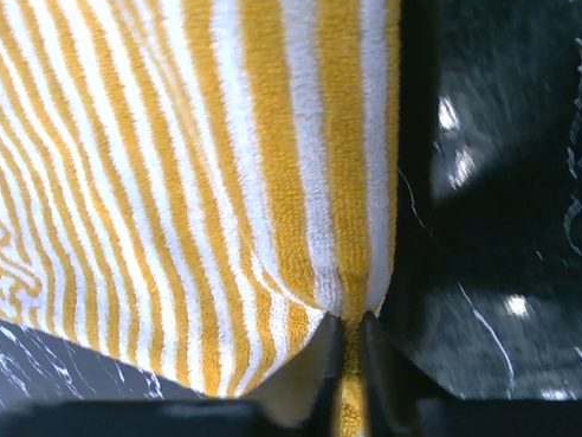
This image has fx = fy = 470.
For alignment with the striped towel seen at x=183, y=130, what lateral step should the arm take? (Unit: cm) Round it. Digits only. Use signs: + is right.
-5

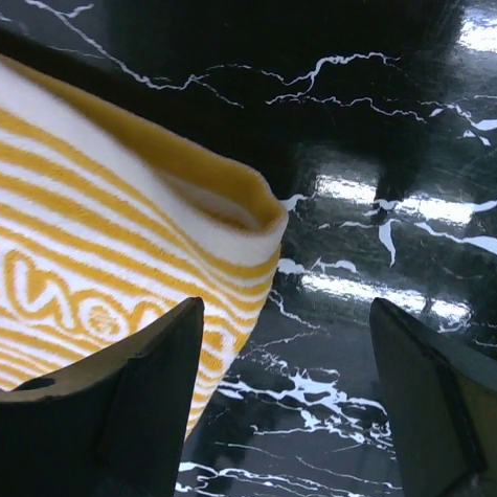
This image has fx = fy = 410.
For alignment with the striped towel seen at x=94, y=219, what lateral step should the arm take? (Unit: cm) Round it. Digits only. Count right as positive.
-8

